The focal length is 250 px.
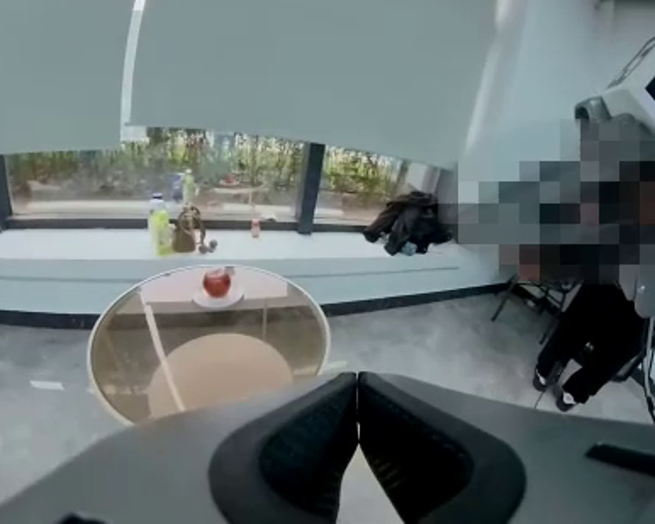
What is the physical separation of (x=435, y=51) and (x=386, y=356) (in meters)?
1.833

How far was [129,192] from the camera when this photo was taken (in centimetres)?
127.3

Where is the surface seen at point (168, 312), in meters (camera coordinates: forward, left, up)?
(0.726, 0.483, -0.156)

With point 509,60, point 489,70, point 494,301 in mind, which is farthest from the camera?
point 494,301

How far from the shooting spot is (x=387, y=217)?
1.661 metres

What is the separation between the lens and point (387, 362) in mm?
1346

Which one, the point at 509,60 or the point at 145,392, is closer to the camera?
the point at 145,392

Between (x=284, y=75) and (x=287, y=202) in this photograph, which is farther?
(x=287, y=202)

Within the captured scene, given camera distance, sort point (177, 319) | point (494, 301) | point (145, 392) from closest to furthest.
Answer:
point (145, 392) < point (177, 319) < point (494, 301)

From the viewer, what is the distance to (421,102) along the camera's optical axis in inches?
51.82

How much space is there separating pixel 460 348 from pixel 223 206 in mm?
1740

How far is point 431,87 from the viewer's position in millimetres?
1280

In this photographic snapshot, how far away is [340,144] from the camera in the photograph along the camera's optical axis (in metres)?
1.314

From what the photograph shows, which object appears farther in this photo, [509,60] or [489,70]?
[489,70]

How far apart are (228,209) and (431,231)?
4.255 feet

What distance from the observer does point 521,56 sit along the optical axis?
1053 mm

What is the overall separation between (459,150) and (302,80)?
115.6 centimetres

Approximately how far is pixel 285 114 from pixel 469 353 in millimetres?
1759

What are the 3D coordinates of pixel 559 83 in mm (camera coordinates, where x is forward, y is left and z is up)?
(1192, -1679, 1330)

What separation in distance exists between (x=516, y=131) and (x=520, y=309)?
1574mm

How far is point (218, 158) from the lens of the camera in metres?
1.353

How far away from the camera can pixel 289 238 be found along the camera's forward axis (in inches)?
58.29

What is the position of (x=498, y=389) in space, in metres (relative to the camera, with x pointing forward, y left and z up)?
(1.203, -0.959, -0.752)
